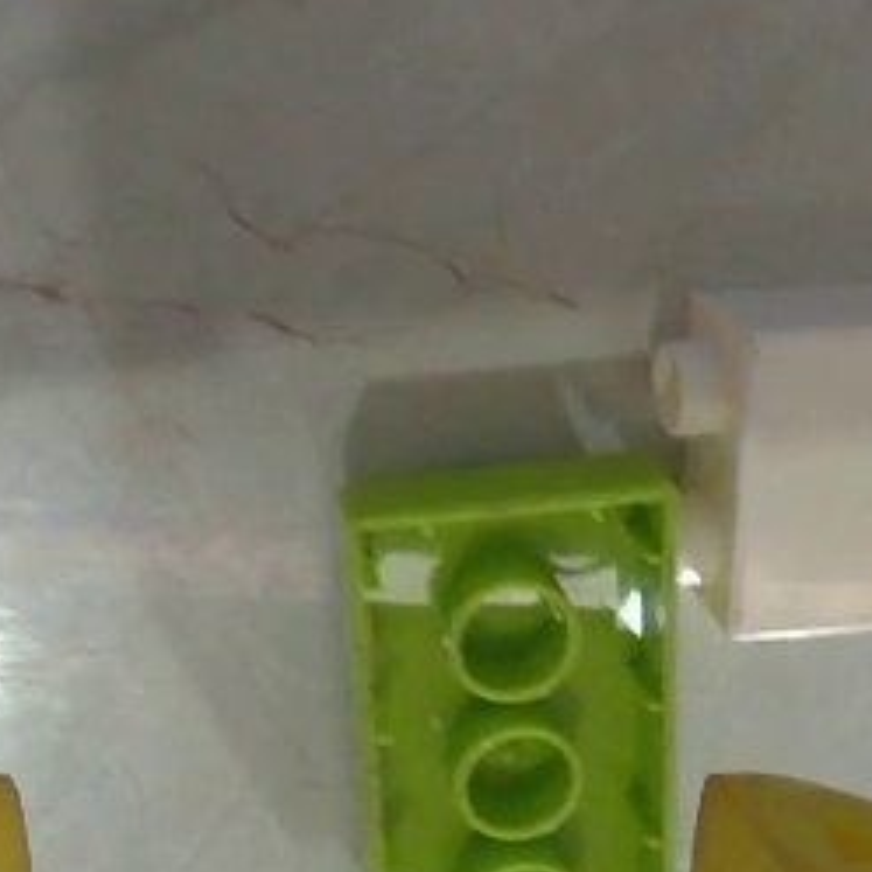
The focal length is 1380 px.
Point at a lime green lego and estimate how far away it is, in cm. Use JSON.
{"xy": [513, 586], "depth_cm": 13.0}
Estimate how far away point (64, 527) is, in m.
0.139
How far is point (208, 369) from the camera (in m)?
0.136
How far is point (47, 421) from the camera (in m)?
0.136
